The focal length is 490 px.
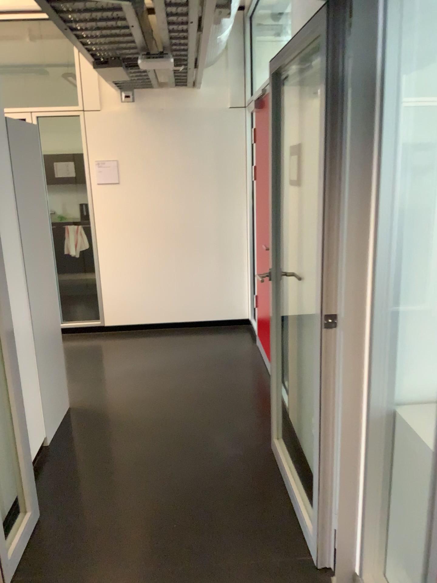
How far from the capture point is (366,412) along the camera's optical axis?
5.53ft

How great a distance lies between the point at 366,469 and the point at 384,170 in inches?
41.2

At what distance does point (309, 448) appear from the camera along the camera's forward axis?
8.03 feet

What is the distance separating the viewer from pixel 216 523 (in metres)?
2.25

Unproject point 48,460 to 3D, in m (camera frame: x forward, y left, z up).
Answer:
(2.76, 0.96, -0.99)

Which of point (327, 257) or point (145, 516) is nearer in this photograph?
point (327, 257)

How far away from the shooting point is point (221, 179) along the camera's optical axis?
475 cm

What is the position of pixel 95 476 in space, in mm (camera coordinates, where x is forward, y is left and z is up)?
(2613, 655, -1025)

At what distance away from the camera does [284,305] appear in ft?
8.93

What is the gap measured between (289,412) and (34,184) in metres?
1.92

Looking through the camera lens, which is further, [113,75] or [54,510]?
[113,75]

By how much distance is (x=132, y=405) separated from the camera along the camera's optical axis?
11.1 feet

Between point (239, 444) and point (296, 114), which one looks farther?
point (239, 444)

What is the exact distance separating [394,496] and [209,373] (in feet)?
7.71

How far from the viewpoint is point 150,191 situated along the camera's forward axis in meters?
4.71

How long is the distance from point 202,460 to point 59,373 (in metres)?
1.15

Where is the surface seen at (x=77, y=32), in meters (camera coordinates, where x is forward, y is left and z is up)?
(2.52, 0.73, 1.31)

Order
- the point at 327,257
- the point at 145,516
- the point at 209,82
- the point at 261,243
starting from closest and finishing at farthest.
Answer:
1. the point at 327,257
2. the point at 145,516
3. the point at 261,243
4. the point at 209,82

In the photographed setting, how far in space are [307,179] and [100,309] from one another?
10.4ft

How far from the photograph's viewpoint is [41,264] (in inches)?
113

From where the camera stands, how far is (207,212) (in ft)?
15.8

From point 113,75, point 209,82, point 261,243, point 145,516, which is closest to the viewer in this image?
point 145,516

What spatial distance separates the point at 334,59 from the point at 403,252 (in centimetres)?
67
